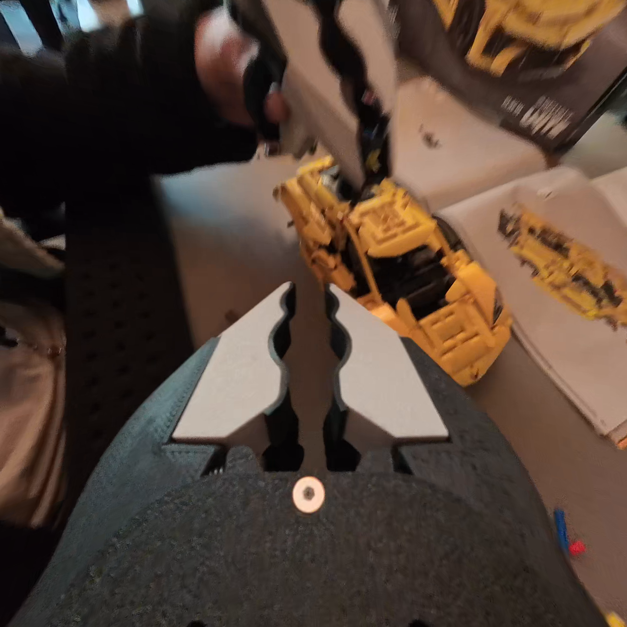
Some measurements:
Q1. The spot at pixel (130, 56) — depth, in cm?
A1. 21.4cm

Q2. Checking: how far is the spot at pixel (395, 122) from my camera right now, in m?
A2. 0.392m

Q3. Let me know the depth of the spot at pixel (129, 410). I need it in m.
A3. 0.200m

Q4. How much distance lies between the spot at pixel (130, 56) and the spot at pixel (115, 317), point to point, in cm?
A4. 21.7cm

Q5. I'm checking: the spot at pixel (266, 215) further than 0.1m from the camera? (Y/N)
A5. Y

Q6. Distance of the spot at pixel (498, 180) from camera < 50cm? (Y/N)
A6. Y

